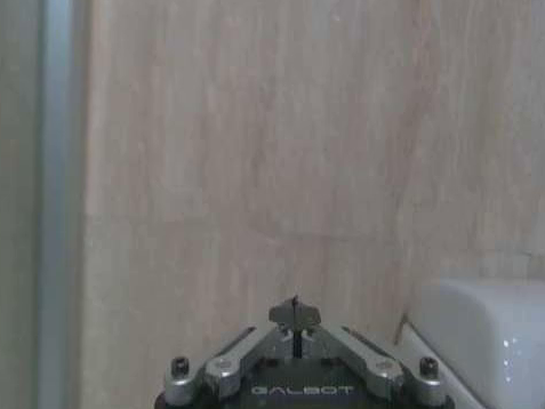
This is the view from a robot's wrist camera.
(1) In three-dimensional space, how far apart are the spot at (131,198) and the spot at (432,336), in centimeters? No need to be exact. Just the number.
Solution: 35
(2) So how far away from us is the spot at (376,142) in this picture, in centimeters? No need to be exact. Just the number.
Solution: 45
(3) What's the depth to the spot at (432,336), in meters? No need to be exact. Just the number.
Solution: 0.40
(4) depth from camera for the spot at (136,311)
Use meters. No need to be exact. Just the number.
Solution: 0.43
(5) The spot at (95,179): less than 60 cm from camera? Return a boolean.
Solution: true
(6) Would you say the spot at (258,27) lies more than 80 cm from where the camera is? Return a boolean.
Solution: false
